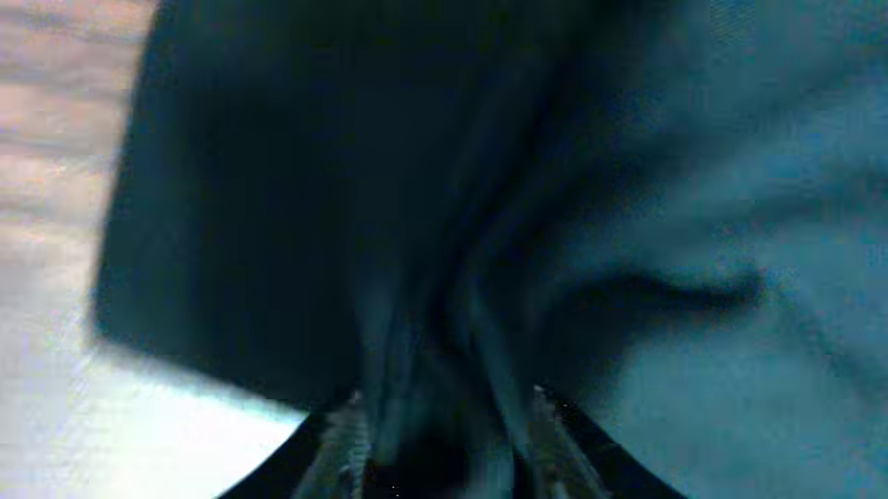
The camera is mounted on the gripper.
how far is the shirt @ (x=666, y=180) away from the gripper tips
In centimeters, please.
7.9
